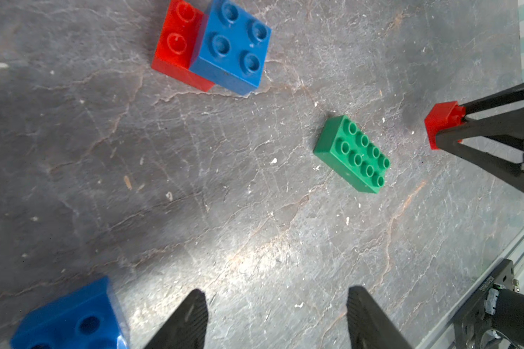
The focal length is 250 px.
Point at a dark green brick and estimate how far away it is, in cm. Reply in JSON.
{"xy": [344, 149], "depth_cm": 18.6}
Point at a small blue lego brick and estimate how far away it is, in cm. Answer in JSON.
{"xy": [69, 341], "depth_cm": 9.8}
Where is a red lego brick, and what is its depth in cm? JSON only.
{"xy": [446, 117], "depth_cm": 22.0}
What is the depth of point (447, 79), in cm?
31.4
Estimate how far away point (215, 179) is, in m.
0.15
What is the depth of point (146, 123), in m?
0.13
